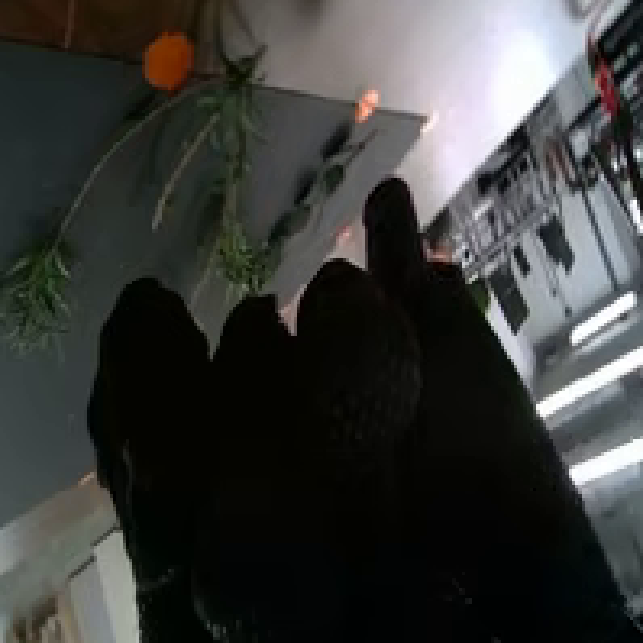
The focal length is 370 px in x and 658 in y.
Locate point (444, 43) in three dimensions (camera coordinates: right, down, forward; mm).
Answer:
(63, -80, 187)

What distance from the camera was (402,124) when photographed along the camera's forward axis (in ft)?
0.71

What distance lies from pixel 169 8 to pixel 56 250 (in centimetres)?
6.6

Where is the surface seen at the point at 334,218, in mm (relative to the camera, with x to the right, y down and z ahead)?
(9, -39, 245)

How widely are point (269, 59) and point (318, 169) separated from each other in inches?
2.73

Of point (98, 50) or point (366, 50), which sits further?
point (366, 50)

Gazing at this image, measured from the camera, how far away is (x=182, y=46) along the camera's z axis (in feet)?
0.34

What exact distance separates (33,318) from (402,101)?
6.90 inches

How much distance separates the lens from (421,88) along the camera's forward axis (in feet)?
0.66

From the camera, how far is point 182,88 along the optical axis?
0.11m

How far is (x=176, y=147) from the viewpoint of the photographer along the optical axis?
12.6 cm

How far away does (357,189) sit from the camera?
0.24 m

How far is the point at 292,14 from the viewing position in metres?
0.12

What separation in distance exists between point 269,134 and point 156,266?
61mm

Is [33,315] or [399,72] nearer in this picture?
[33,315]

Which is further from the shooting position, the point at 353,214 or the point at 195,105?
the point at 353,214

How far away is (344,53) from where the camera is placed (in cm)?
14.5
